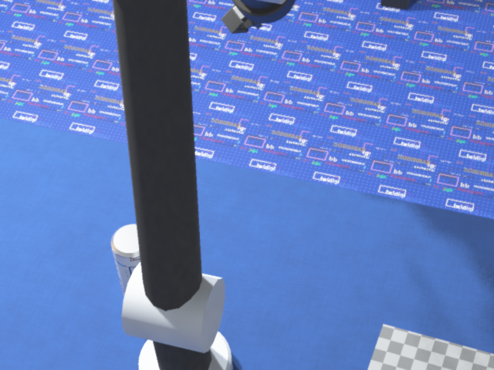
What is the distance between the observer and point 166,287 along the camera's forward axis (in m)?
1.202

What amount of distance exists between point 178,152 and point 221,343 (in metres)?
0.369

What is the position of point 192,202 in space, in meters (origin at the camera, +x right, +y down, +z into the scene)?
(-0.057, 0.018, 1.142)

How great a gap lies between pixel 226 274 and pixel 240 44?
1437 mm

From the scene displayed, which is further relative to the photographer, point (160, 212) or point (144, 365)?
point (144, 365)

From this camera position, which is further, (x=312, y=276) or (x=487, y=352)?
(x=312, y=276)

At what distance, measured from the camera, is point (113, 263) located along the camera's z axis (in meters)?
1.505

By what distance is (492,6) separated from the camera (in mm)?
2869

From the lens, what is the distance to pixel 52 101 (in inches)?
107.73

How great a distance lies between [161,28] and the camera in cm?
98.5

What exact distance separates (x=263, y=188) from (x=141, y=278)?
375mm

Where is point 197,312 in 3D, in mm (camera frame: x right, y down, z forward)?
(-56, 143, 1219)

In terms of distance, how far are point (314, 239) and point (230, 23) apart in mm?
330

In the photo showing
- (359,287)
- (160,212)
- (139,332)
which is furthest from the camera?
(359,287)

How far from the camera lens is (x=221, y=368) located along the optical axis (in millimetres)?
1345

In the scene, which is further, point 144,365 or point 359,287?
point 359,287

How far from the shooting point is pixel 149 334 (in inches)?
49.08

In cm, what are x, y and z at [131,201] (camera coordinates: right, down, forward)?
(-16.7, 2.4, 157.5)

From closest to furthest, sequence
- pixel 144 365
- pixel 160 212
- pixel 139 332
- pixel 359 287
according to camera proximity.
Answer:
pixel 160 212
pixel 139 332
pixel 144 365
pixel 359 287

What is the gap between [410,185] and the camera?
2.489 meters

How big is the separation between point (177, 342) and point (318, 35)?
1713 mm

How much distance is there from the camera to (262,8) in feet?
4.242

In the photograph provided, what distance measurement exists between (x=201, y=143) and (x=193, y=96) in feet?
0.533
